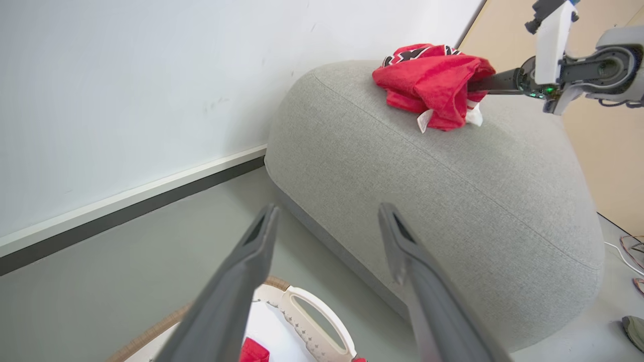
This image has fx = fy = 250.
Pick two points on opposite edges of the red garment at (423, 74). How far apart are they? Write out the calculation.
Actual span ≈ 14.0 cm
Endpoints: (390, 56), (473, 101)
Span in pixels = √((473 - 390)² + (101 - 56)²) = 94 px
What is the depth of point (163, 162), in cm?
44.9
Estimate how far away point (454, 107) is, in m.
0.312
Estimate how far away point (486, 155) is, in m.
0.337
